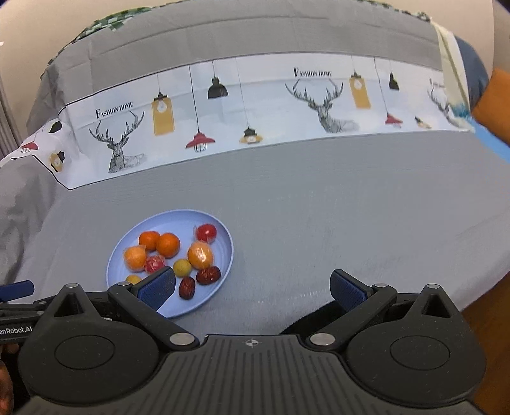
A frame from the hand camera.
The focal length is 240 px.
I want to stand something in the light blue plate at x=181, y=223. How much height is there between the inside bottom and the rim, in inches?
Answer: around 0.8 in
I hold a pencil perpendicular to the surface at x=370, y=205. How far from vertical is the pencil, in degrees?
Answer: around 0°
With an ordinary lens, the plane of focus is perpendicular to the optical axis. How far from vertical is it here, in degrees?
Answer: around 41°
